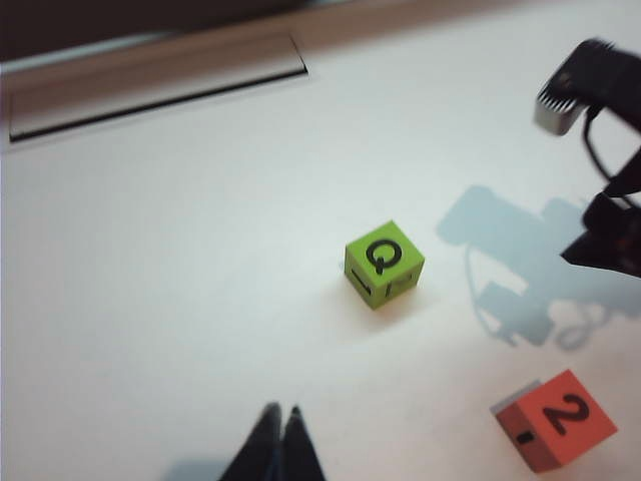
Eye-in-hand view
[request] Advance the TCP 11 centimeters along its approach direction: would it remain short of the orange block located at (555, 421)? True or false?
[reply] true
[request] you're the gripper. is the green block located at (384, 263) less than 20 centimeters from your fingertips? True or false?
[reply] false
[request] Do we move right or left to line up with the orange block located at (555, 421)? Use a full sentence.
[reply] To line up with the orange block located at (555, 421), the gripper must shift right.
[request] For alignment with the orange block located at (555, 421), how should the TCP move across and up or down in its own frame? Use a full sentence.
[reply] Aligning the claw with the orange block located at (555, 421) in the gripper's own frame takes 16.9 centimeters right and 19.1 centimeters down.
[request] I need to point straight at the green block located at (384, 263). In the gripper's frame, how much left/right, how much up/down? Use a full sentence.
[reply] In the gripper's own frame, pointing the fingers straight at the green block located at (384, 263) calls for a shift of 5.5 centimeters right and 12.9 centimeters down.
